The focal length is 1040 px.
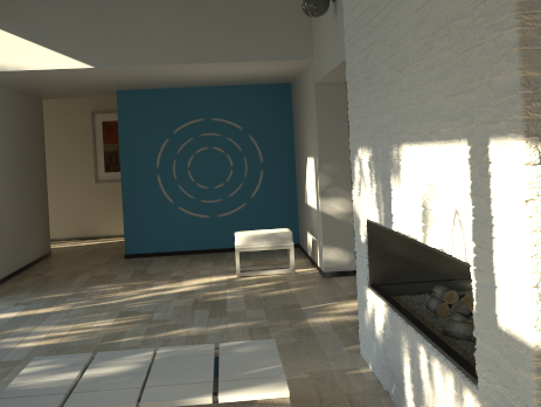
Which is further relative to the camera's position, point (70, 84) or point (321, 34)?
point (70, 84)

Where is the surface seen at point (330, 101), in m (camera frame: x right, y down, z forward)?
(0.60, -1.03, 10.38)

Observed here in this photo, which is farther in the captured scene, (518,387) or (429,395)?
(429,395)

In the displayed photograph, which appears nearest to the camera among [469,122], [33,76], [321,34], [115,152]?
[469,122]

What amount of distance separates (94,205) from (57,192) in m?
0.62

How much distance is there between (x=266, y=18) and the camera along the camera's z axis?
33.9 ft

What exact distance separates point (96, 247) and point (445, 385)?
40.9 ft

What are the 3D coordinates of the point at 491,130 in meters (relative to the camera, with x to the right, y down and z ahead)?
(0.65, -0.21, 3.00)

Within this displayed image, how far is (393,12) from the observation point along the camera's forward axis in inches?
180

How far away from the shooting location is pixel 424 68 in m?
3.93

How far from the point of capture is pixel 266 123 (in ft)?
45.3

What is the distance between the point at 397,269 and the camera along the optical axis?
5.95m

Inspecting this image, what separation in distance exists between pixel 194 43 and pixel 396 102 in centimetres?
594

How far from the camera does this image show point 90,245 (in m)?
16.4

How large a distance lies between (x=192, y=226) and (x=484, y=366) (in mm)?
10711

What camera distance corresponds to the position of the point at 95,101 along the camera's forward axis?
17493mm

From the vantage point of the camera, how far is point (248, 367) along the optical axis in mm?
4796

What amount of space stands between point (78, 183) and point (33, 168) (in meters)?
3.56

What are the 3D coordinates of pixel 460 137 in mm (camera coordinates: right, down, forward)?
(638, -221, 3426)

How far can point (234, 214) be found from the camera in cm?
1384

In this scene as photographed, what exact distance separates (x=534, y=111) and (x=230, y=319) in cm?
569

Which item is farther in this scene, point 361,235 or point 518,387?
point 361,235

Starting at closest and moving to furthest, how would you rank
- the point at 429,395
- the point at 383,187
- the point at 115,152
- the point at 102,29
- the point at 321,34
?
1. the point at 429,395
2. the point at 383,187
3. the point at 321,34
4. the point at 102,29
5. the point at 115,152
